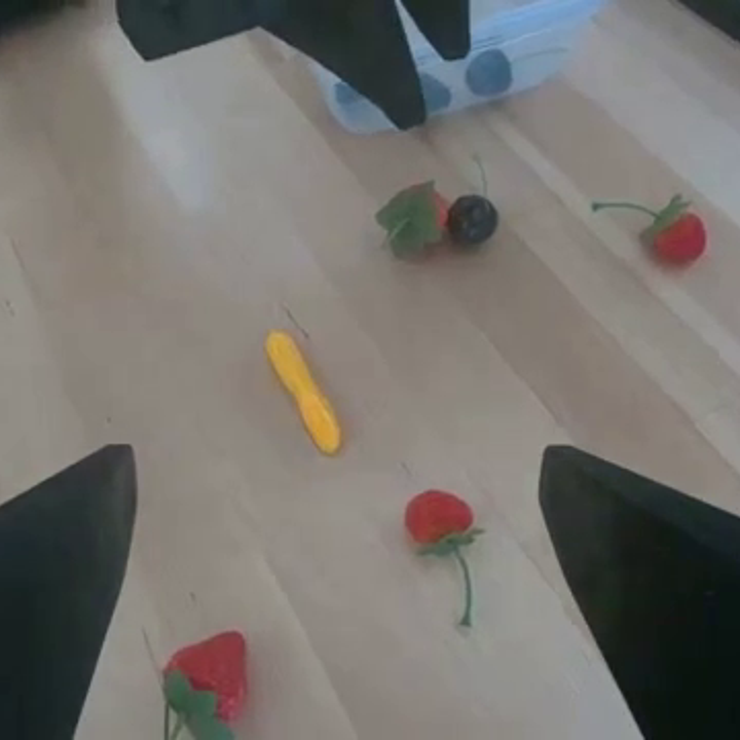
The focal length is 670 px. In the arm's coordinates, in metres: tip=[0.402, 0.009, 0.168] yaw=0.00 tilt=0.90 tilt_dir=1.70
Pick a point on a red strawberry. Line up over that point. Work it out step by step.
Red strawberry: pixel (206, 667)
Spot straight below the gripper: (390, 639)
Offset right in the picture ≈ -0.066 m
Offset up in the picture ≈ -0.013 m
Picture right, in the arm's axes = (cos(yaw), sin(yaw)) = (cos(0.00), sin(0.00)) = (1.000, 0.000)
Picture up, in the arm's axes = (-sin(yaw), cos(yaw)) = (0.000, 1.000)
Move = offset right * picture right + offset up * picture up = -0.066 * (1.000, 0.000) + (-0.013) * (0.000, 1.000) = (-0.066, -0.013) m
Target = tip + move = (0.402, 0.009) + (-0.066, -0.013) = (0.336, -0.004) m
Length of the move = sqrt((-0.066)^2 + (-0.013)^2) = 0.067 m
Lined up before the move (within 0.02 m)? 0.067 >= 0.02, so no
